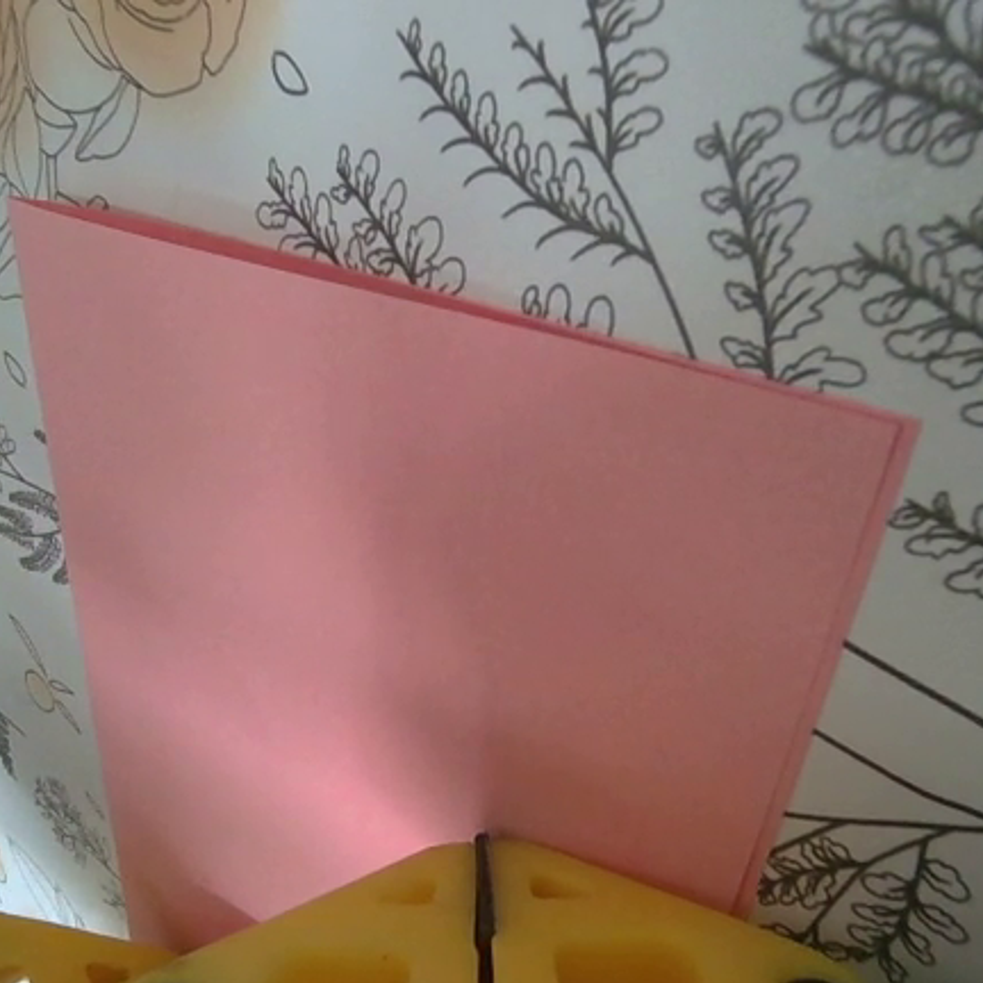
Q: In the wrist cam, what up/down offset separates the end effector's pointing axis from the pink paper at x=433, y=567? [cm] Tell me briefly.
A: Estimate: 3.5 cm up.
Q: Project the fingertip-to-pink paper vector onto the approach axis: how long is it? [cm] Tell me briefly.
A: Around 0.5 cm forward.
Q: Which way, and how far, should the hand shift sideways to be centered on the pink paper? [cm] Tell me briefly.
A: 0.5 cm left or so.
